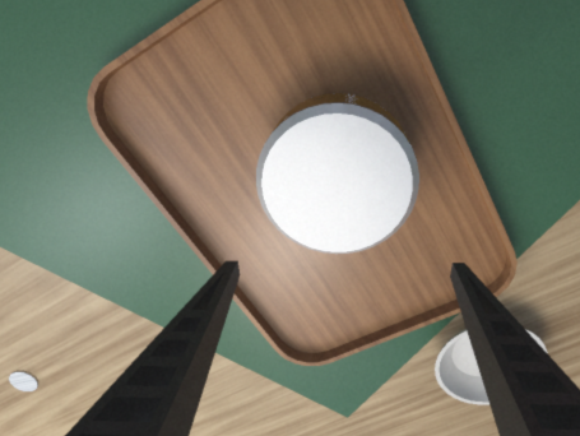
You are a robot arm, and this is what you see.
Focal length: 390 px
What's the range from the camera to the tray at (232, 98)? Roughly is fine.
I'd say 9 in.
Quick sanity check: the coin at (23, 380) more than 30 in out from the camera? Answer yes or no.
No.
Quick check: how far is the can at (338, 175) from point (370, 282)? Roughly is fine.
About 4 in, straight-line.
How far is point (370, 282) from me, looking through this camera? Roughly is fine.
Close to 10 in.
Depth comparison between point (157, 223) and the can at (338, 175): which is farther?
It's point (157, 223).
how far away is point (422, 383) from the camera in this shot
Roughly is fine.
Estimated at 12 in.
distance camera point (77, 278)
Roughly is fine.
Maybe 12 in.
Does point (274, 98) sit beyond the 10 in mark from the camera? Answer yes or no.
No.
